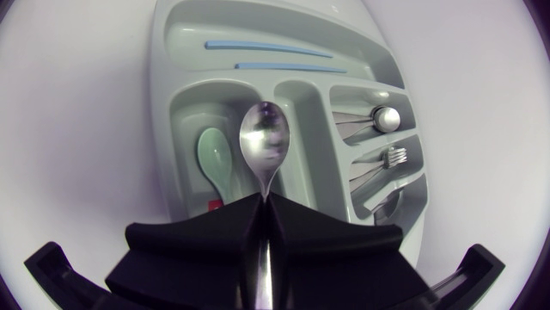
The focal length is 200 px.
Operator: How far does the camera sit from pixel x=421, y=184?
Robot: ~25.0 cm
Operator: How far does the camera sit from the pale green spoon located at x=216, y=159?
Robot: ~13.4 cm
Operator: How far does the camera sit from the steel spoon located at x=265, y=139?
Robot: ~10.2 cm
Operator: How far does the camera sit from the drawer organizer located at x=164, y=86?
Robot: ~9.6 cm
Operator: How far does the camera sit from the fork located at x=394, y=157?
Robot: ~26.3 cm
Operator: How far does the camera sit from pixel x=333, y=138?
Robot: ~14.1 cm
